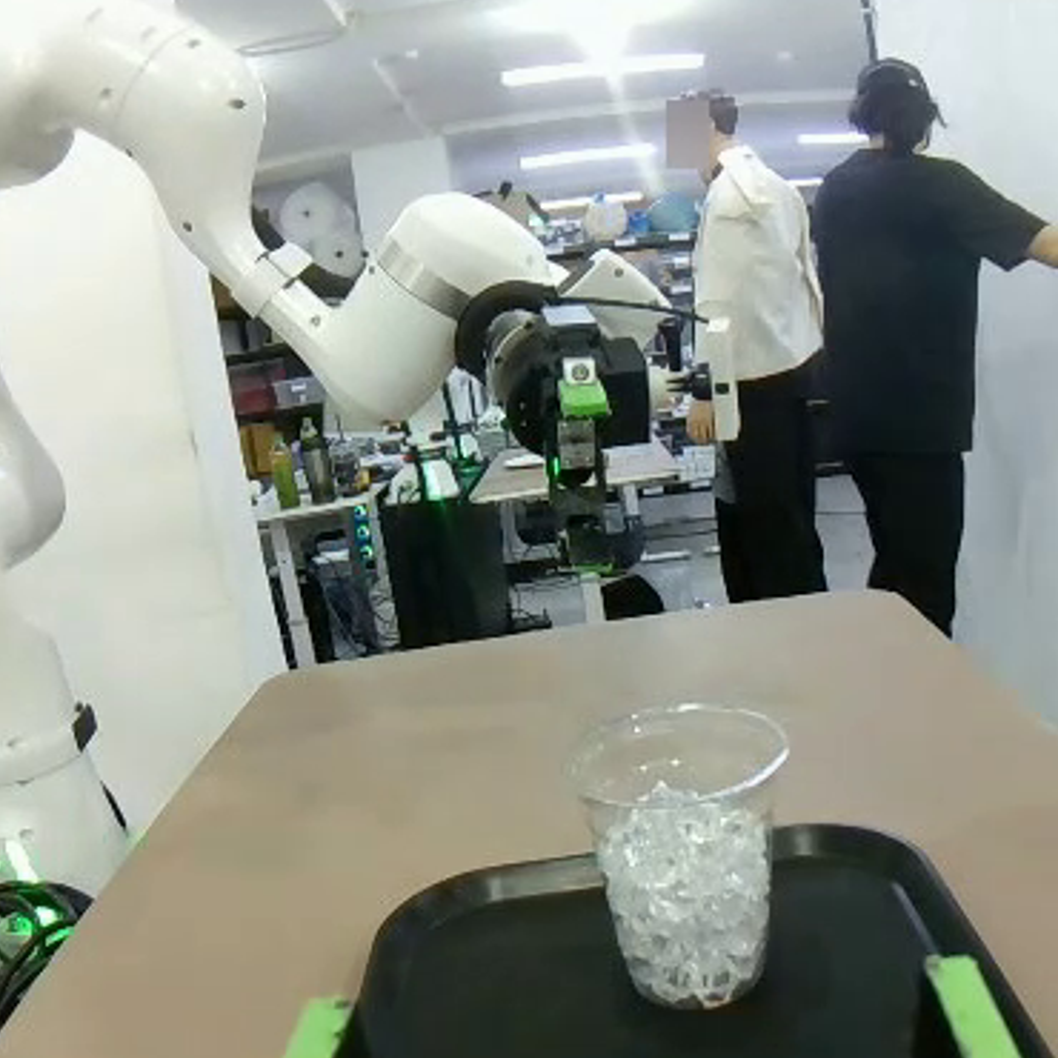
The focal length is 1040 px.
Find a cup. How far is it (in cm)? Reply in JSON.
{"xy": [684, 853], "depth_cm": 37.2}
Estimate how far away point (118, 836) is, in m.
0.850
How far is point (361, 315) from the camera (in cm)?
68.7
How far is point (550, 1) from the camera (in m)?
3.664
